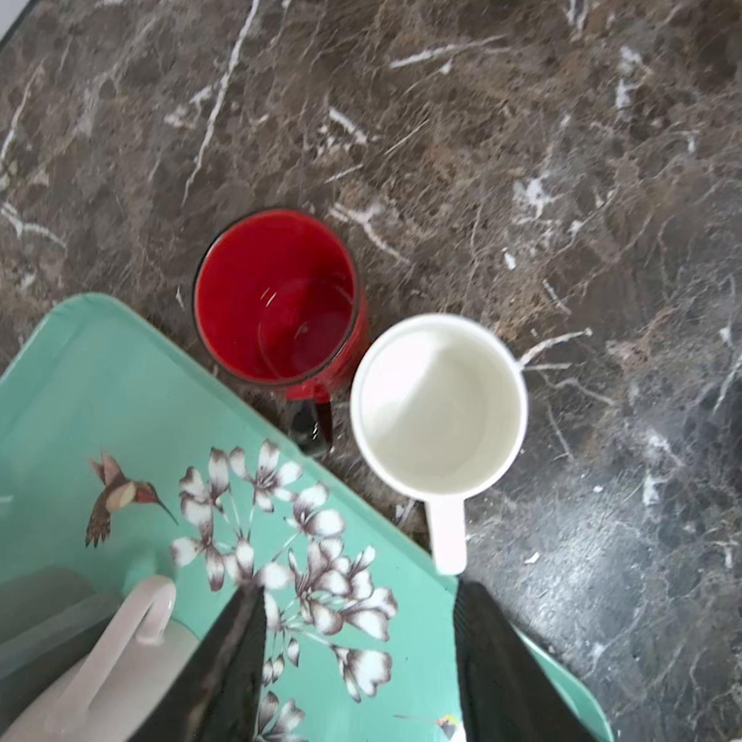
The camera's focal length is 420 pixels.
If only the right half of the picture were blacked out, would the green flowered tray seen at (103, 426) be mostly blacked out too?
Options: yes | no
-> no
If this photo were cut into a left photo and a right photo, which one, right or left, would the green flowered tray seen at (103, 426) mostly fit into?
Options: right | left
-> left
